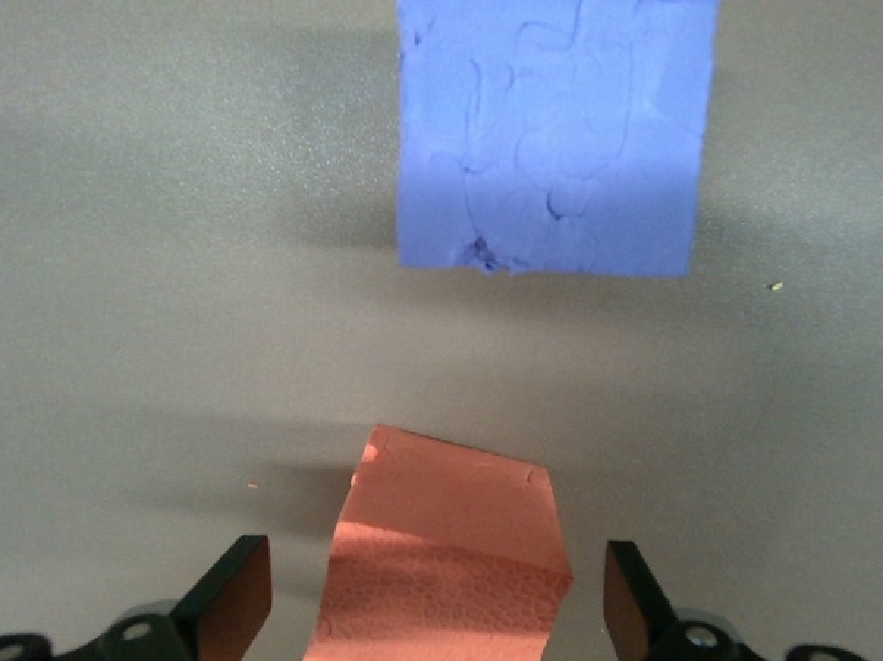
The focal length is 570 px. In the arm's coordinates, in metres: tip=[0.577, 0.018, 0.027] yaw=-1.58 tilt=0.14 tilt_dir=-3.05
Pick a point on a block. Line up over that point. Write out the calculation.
Block: pixel (555, 113)
Spot straight below the gripper: (438, 572)
Error right in the image ~ 0.028 m
Error up in the image ~ 0.118 m
Image right, in the arm's axes = (cos(yaw), sin(yaw)) = (cos(-1.58), sin(-1.58)) = (-0.009, -1.000)
Image up, in the arm's axes = (-sin(yaw), cos(yaw)) = (1.000, -0.009)
Move = error right * image right + error up * image up = 0.028 * (-0.009, -1.000) + 0.118 * (1.000, -0.009) = (0.118, -0.029) m
Target = tip + move = (0.577, 0.018) + (0.118, -0.029) = (0.695, -0.011) m
Length of the move = sqrt(0.118**2 + (-0.029)**2) = 0.122 m
Lined up already (within 0.02 m)? 0.122 >= 0.02, so no
